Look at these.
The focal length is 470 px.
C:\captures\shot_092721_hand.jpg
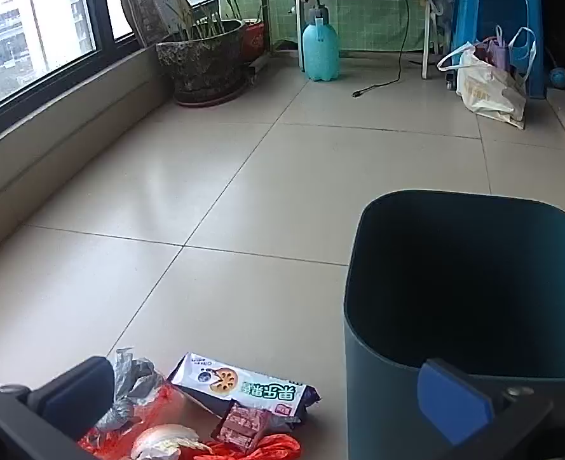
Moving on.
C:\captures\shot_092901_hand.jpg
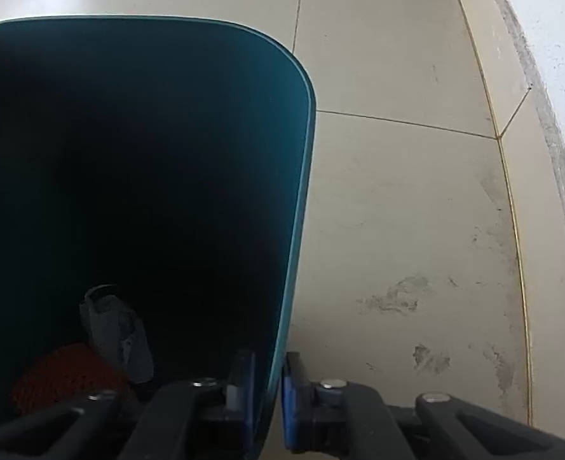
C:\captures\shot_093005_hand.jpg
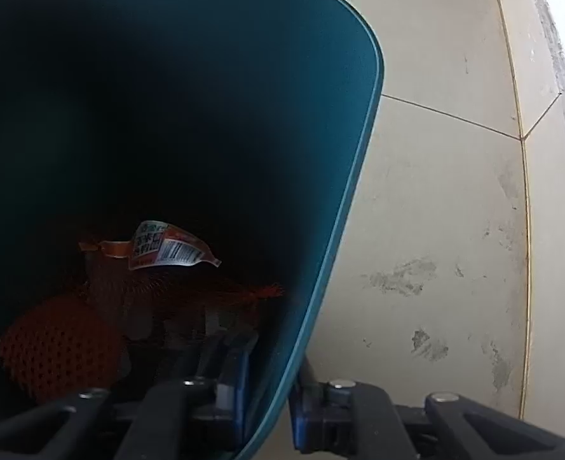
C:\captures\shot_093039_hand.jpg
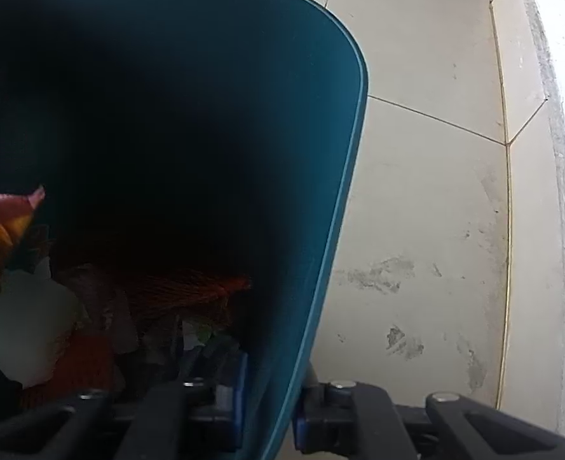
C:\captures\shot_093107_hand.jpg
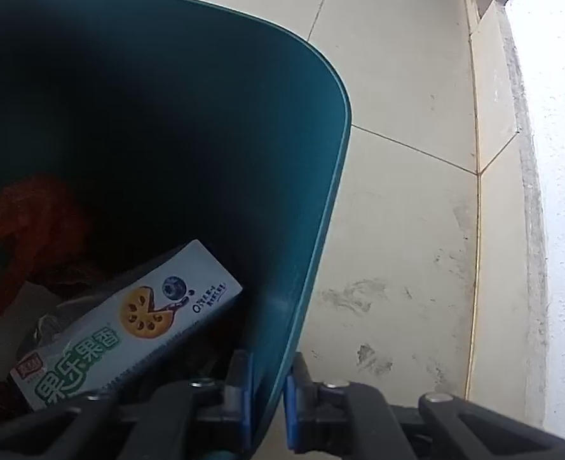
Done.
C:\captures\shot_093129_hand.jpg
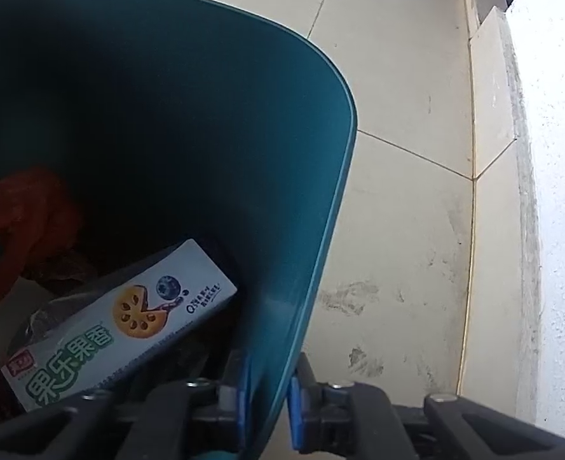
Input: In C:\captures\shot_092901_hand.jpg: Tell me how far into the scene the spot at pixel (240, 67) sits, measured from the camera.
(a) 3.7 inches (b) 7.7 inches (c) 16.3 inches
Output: b
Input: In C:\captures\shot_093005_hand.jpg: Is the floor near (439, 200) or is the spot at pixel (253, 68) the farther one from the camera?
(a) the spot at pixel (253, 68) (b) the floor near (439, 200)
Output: b
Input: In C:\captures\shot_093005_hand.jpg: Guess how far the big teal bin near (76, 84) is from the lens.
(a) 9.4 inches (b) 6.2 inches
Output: a
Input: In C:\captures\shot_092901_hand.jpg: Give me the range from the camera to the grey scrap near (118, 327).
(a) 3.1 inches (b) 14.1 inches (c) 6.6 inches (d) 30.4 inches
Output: b
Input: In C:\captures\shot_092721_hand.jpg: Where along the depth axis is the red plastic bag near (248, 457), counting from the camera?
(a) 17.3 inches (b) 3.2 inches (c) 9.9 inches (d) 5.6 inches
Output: a
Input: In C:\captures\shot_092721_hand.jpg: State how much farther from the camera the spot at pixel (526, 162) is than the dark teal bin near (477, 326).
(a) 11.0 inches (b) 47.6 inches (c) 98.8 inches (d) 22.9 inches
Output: d
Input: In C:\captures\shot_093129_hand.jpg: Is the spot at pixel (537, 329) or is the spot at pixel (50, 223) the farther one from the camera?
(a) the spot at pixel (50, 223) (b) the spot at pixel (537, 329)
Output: b
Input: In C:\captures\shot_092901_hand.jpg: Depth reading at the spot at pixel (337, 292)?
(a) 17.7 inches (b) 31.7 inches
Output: a
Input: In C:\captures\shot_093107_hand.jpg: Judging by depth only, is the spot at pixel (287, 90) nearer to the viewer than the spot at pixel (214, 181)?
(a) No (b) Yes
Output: b
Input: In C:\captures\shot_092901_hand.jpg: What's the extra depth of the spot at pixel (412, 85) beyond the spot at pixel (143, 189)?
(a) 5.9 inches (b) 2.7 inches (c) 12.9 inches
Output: c
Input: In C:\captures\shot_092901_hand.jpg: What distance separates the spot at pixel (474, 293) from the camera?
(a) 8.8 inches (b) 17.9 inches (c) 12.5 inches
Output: b
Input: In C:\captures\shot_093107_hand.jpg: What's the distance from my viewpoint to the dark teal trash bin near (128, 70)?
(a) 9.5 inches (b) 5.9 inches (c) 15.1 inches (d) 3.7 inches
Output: a
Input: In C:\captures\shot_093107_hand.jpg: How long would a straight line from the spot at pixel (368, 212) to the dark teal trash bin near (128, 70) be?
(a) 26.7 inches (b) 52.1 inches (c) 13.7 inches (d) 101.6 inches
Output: c
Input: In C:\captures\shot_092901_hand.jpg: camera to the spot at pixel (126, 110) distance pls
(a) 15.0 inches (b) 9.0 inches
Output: b
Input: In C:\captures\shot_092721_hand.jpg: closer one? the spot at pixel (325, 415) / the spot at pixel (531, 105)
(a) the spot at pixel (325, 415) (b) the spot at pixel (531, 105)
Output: a
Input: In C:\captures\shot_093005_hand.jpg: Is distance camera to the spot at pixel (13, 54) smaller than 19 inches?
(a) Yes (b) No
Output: a
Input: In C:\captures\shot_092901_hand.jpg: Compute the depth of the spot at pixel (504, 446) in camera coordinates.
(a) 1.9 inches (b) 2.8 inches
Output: b
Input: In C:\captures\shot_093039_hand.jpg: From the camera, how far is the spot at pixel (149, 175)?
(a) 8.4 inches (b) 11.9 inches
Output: b
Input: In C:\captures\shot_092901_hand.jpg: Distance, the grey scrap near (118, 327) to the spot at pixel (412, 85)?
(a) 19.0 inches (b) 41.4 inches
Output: a
